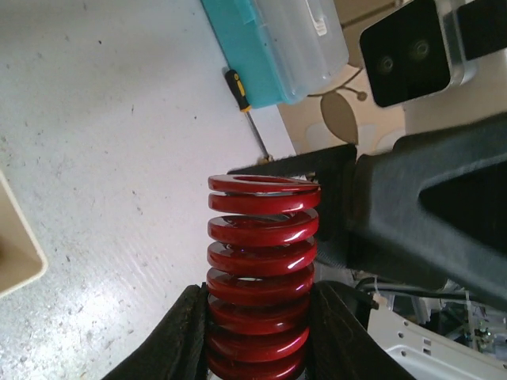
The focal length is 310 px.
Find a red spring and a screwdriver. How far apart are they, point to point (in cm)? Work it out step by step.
Red spring: at (261, 255), depth: about 8.1 cm
Screwdriver: at (233, 79), depth: about 43.5 cm
Difference across the image: about 18.1 cm
Depth difference = 43.5 - 8.1 = 35.4 cm
Distance = sqrt(difference across the image^2 + depth difference^2) = sqrt(18.1^2 + 35.4^2) = 39.8 cm
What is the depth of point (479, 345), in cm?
29.9
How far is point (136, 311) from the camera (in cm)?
29.7
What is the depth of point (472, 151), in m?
0.070
